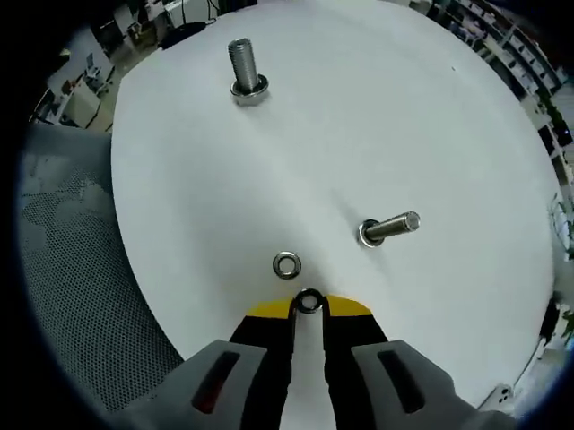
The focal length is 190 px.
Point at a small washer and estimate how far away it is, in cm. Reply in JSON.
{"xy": [283, 255], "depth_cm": 12.7}
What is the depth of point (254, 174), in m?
0.140
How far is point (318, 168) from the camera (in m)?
0.142
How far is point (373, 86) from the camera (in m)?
0.166
